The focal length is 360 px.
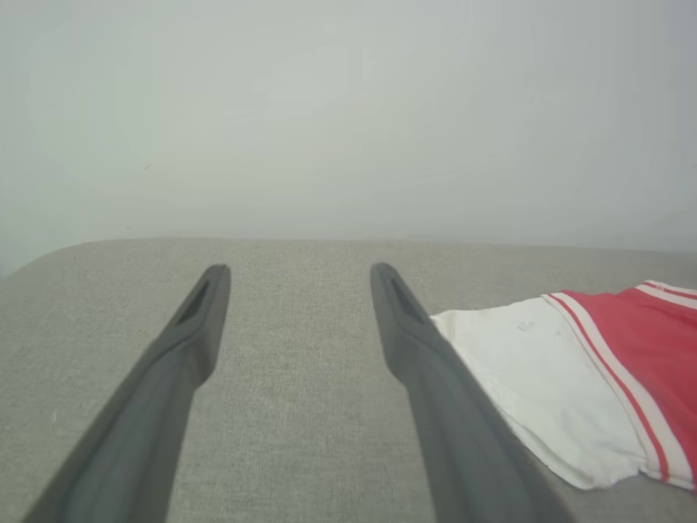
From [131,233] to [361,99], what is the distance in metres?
0.46

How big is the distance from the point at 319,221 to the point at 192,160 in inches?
8.90

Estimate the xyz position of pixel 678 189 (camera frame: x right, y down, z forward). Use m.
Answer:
(0.518, -0.113, 0.583)

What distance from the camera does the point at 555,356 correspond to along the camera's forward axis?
0.861 ft

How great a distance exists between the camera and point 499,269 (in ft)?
1.24

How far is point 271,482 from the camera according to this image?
184 mm

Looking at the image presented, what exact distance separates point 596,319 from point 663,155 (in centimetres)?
43.5

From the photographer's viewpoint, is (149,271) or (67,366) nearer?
(67,366)

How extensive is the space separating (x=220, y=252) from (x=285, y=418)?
23.2 centimetres

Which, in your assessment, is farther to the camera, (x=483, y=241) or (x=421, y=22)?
(x=483, y=241)

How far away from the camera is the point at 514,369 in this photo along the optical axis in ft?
0.83

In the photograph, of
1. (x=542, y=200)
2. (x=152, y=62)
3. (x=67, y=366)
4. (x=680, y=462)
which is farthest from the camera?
(x=542, y=200)

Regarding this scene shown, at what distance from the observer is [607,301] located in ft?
1.02

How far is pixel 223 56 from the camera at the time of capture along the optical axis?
0.46 m

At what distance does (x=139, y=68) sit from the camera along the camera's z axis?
465 mm

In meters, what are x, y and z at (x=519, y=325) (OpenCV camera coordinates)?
(0.133, 0.050, 0.292)

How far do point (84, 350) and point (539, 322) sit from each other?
0.35 meters

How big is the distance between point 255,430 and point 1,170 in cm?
68.4

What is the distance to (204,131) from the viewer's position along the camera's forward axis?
514mm

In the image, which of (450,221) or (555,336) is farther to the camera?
(450,221)

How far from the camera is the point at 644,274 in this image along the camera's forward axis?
379 millimetres

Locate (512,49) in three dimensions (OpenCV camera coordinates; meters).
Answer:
(0.214, -0.279, 0.472)

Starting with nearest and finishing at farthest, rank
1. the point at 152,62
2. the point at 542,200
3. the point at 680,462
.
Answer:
the point at 680,462 → the point at 152,62 → the point at 542,200
